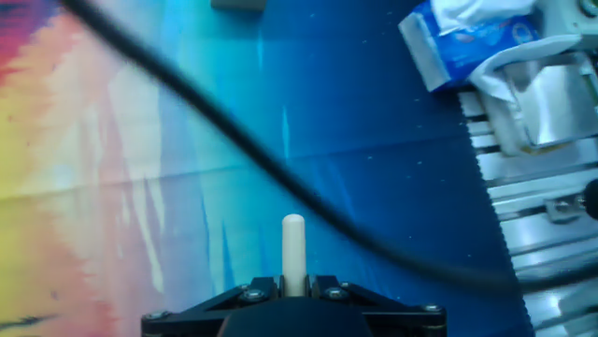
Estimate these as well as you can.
Operator: I'd like the distance from the camera to pixel (x=517, y=190).
Robot: Estimated at 49.0 cm.
Operator: Work out how far pixel (x=129, y=160) is from the camera's viewpoint.
Robot: Around 39.6 cm.
Operator: In this photo, does pixel (x=60, y=185) lie less than 84 cm from the point the shot was taken from?
Robot: Yes.
Operator: Could you estimate how far pixel (x=462, y=318) is from the camera?
Robot: Depth: 42.9 cm.
Operator: Estimate how far pixel (x=135, y=129) lies from pixel (x=237, y=227) in the physical scene.
Robot: Roughly 13.5 cm in a straight line.
Operator: Is the gap between the camera and pixel (x=135, y=129) smaller than 85 cm?
Robot: Yes.
